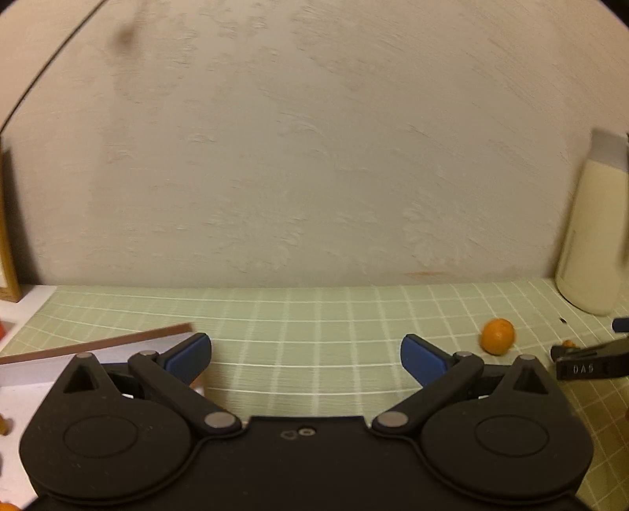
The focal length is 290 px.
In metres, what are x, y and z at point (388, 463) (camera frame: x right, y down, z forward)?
(0.016, 0.039, 0.047)

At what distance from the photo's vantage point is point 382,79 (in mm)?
297

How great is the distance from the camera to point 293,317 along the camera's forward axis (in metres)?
0.339

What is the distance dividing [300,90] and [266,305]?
26.9 centimetres

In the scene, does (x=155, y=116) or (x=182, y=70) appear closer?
(x=182, y=70)

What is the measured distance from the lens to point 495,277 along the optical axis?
405 millimetres

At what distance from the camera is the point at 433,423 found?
0.056 meters

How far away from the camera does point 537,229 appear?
36.5 centimetres

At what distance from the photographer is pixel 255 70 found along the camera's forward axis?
0.975 feet

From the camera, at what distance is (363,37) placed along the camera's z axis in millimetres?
272

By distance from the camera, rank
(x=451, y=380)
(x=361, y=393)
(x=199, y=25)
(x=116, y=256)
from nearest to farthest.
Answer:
(x=451, y=380) < (x=361, y=393) < (x=199, y=25) < (x=116, y=256)

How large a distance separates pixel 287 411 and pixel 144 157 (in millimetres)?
369

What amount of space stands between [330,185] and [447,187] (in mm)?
158

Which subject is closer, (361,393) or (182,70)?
(361,393)

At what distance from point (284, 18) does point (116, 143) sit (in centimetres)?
29.1

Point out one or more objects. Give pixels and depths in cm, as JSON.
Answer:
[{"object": "brown-rimmed white box", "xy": [98, 348], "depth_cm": 23.6}, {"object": "mandarin", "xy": [498, 336], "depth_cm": 24.5}]

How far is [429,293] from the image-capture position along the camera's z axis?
14.42 inches

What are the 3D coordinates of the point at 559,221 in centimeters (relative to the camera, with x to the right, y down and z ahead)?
(42.1, -7.6, 35.4)
